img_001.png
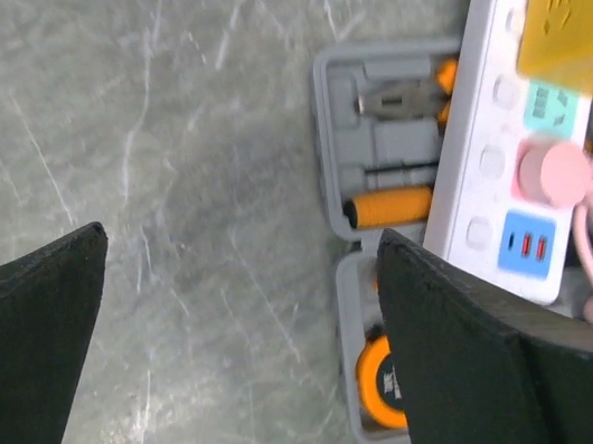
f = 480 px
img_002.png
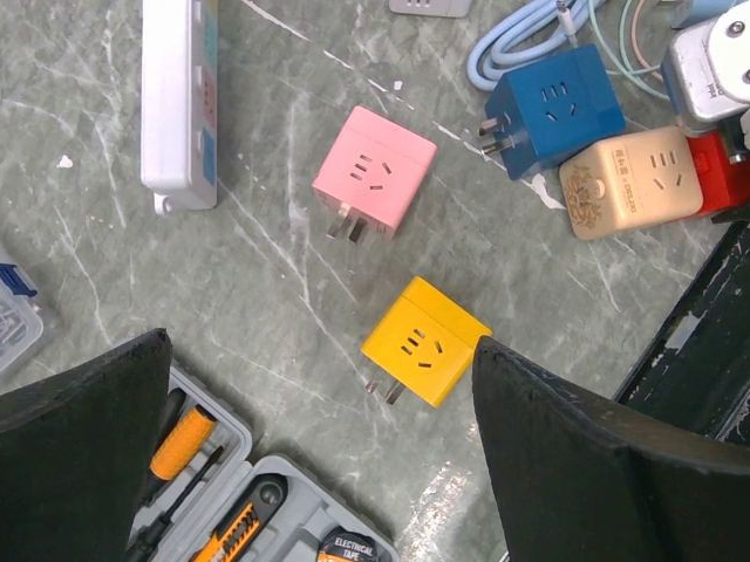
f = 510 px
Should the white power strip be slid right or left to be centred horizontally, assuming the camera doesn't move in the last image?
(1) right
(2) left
1
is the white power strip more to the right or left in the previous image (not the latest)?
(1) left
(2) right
2
